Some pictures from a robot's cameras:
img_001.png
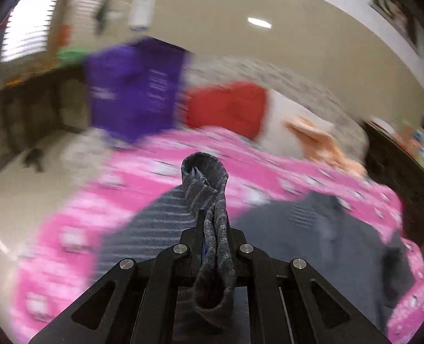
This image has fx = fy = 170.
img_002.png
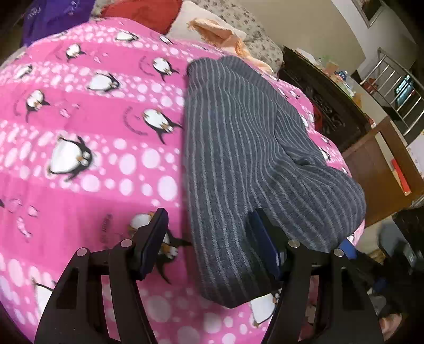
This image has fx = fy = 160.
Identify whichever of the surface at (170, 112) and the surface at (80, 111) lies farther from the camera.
The surface at (170, 112) is further.

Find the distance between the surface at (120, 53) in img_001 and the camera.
Roughly 340 mm.

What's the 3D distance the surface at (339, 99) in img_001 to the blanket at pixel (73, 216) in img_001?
About 1261 mm apart.

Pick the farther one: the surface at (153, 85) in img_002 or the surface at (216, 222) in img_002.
The surface at (153, 85) in img_002, by depth.

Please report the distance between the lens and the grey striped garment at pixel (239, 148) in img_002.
Roughly 153 mm.

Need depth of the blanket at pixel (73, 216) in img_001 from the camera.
It's roughly 209 mm from the lens.

